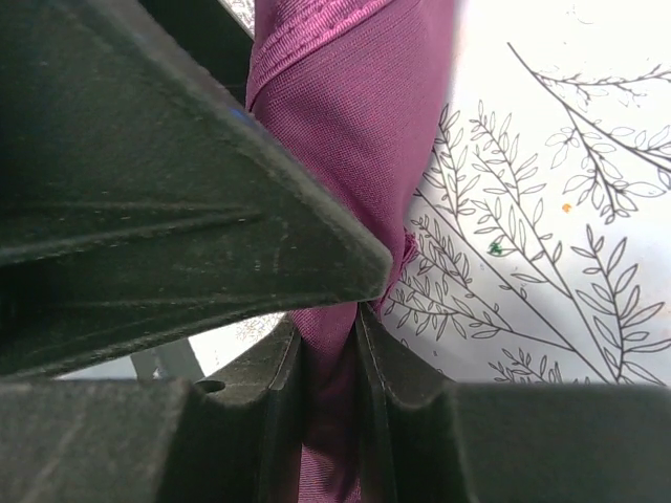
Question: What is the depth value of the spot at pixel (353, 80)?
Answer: About 9.2 cm

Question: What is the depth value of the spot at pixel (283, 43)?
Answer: About 8.9 cm

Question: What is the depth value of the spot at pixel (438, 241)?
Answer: About 13.1 cm

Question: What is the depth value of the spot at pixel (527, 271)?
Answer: About 11.2 cm

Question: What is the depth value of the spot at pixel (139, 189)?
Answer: About 6.6 cm

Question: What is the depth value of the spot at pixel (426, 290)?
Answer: About 13.7 cm

